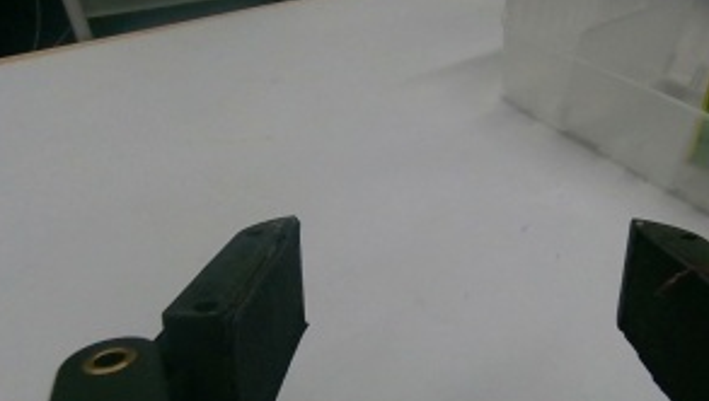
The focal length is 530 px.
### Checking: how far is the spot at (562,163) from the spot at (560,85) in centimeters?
The vector from the spot at (562,163) to the spot at (560,85) has a length of 4.6 centimetres.

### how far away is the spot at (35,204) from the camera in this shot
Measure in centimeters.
Measured from the camera, the spot at (35,204) is 27.1 centimetres away.

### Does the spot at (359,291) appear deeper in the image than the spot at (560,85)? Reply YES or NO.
NO.

